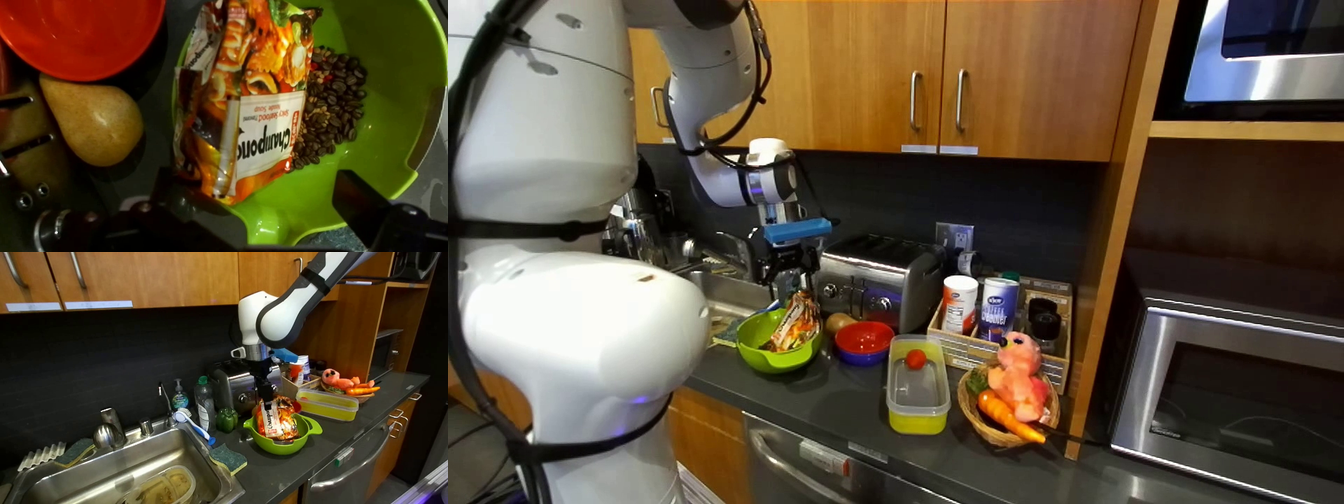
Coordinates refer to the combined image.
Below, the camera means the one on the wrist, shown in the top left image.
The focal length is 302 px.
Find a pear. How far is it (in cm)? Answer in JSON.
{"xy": [95, 119], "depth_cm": 24.4}
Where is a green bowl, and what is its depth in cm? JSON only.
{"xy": [397, 53], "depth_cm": 23.2}
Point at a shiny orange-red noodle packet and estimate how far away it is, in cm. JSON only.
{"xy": [260, 82], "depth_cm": 18.4}
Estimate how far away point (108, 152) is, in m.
0.250
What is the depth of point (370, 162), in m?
0.255
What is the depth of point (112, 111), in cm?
24.7
